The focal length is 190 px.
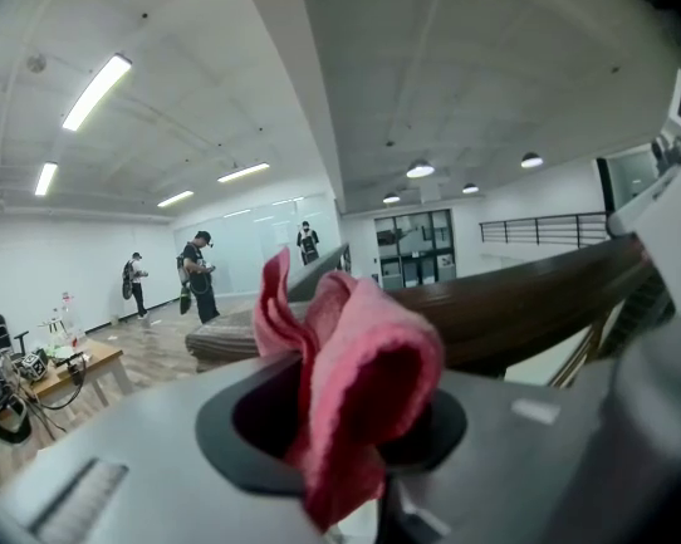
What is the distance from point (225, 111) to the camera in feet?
7.22

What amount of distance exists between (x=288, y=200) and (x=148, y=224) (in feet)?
14.16

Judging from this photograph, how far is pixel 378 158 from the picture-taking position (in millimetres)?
5077

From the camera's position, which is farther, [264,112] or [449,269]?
[449,269]

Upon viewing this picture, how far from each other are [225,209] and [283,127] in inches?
109.50

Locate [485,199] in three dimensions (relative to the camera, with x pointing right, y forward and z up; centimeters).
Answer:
(600.4, 644.4, 284.2)

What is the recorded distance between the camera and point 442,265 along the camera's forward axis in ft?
26.16

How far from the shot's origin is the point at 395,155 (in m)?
4.95

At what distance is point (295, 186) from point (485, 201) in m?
7.46

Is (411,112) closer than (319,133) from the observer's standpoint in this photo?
No

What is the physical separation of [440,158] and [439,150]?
642 mm

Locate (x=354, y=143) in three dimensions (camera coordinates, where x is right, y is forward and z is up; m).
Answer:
(0.426, 4.186, 3.246)

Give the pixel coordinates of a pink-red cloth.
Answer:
[358, 373]

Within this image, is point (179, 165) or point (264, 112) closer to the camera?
point (264, 112)

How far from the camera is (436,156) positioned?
5.20m

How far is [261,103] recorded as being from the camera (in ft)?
7.57

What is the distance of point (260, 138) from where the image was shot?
3.30 metres

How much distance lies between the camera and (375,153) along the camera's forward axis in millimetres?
4799
